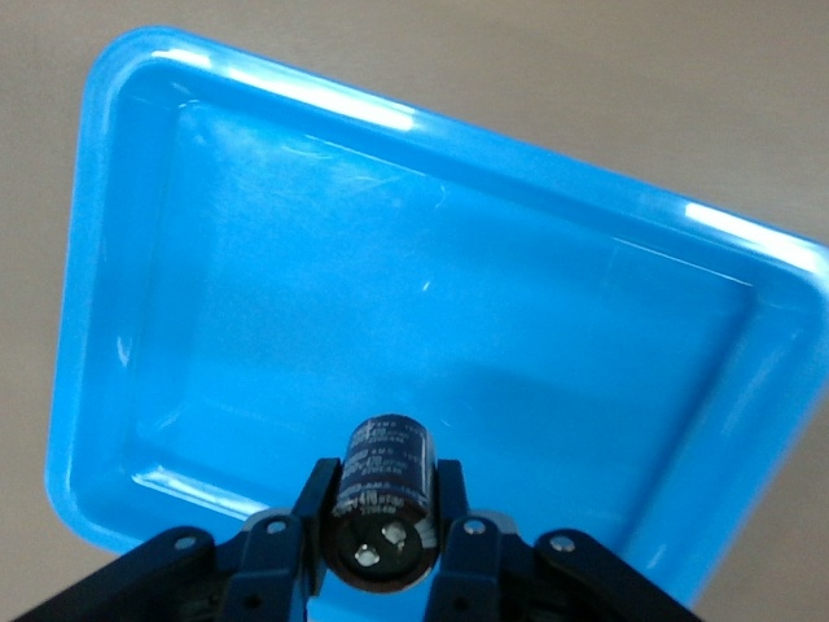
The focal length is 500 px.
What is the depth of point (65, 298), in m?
0.238
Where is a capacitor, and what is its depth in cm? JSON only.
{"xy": [382, 499], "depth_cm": 12.5}
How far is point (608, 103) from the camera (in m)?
0.215
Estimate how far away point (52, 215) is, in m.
0.253
